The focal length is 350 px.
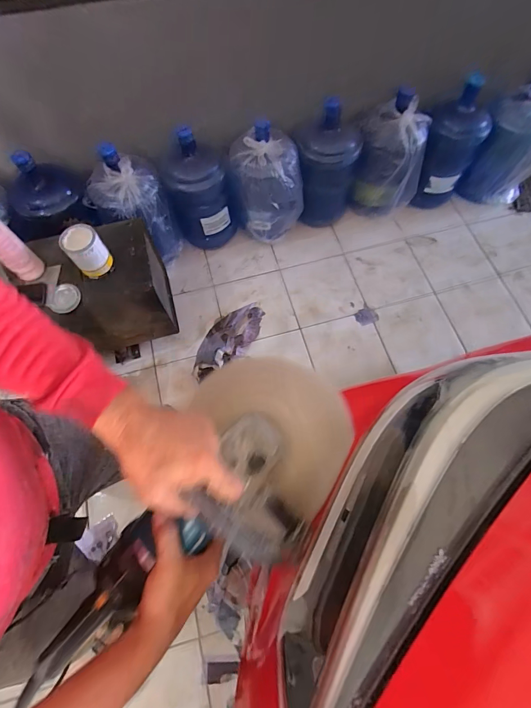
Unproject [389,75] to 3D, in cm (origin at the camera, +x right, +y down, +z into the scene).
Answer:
(49.9, -112.2, 139.0)

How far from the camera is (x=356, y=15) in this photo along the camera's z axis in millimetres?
1140

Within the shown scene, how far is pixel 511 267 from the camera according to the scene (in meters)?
1.50

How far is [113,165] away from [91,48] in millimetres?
319

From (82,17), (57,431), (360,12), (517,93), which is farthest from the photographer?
(517,93)

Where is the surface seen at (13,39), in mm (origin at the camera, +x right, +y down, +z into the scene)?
(-693, -863, 949)

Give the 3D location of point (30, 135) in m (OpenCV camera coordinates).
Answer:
(-0.774, -0.718, 1.135)

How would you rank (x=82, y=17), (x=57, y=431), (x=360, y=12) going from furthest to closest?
(x=360, y=12) → (x=82, y=17) → (x=57, y=431)

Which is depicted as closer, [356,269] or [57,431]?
[57,431]

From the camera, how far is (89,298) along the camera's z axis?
1028mm

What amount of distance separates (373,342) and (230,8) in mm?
1184

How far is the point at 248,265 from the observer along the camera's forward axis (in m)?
1.50

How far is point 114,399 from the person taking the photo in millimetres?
320

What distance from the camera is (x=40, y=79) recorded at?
3.424ft

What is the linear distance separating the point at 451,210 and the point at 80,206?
5.081 feet

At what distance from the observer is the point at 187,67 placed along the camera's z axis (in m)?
1.20

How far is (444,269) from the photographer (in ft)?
4.88

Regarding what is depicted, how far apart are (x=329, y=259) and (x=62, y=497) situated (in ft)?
4.38

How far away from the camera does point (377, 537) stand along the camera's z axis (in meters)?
0.34

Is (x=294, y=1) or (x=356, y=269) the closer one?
(x=294, y=1)

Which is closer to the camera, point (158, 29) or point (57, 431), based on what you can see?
point (57, 431)

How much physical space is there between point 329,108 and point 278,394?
1.17 meters

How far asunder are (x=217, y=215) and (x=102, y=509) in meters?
1.15
